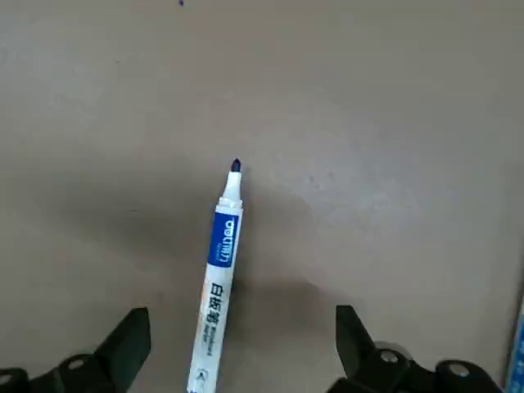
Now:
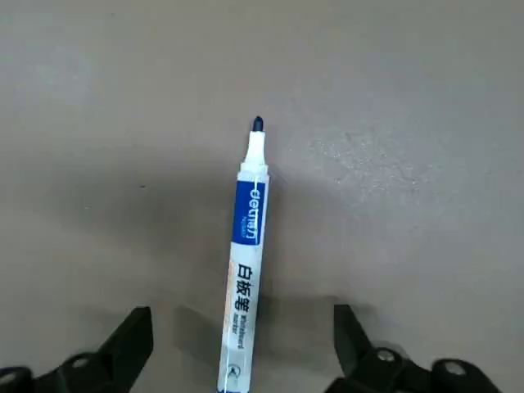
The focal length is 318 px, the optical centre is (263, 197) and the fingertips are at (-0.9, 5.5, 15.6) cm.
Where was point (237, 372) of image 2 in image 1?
[204, 376]
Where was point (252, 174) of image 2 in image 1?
[228, 208]
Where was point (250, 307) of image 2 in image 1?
[220, 320]
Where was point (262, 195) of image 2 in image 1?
[236, 225]
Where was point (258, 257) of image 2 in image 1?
[229, 277]
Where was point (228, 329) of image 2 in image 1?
[200, 337]
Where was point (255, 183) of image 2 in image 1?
[230, 215]
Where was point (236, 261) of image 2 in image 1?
[210, 280]
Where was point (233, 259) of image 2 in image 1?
[208, 278]
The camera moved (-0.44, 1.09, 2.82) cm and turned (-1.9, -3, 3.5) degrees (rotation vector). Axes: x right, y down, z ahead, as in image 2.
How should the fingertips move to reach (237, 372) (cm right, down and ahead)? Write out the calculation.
In image 1: (204, 376)
Lens distortion: small
Corrected for the turn = (204, 376) rotated by (1.9, 3, -3.5) degrees = (232, 364)
Parallax in y = 364 - 372 = -8 px, too small to triangulate
Depth ~ 14.6 cm
Right of the camera = (x - centre x) * depth / focal length = (237 - 263) * 14.6 / 318 = -1.2 cm
Down from the camera = (y - centre y) * depth / focal length = (372 - 197) * 14.6 / 318 = 8.0 cm
Offset = (right, down, depth) - fingertips = (-1.2, 8.0, 14.6) - (-0.9, 5.5, 15.6) = (-0.3, 2.5, -1.0) cm
Between the fingers? no
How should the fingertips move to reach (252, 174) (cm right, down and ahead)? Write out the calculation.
In image 1: (228, 208)
Lens distortion: small
Corrected for the turn = (228, 208) rotated by (1.9, 3, -3.5) degrees = (245, 199)
Parallax in y = 199 - 174 = 25 px
Pixels from centre = 199 - 197 = 2 px
Depth = (focal length * move down - pixels from centre * move ahead) / parallax = (318 * 1.09 - 2 * 2.82) / 25 = (346.62 - 5.64) / 25 = 340.98 / 25 = 13.6 cm
Right of the camera = (x - centre x) * depth / focal length = (252 - 263) * 13.6 / 318 = -0.5 cm
Down from the camera = (y - centre y) * depth / focal length = (174 - 197) * 13.6 / 318 = -1.0 cm
Offset = (right, down, depth) - fingertips = (-0.5, -1.0, 13.6) - (-0.9, 5.5, 15.6) = (0.4, -6.5, -2.0) cm
Between the fingers? no
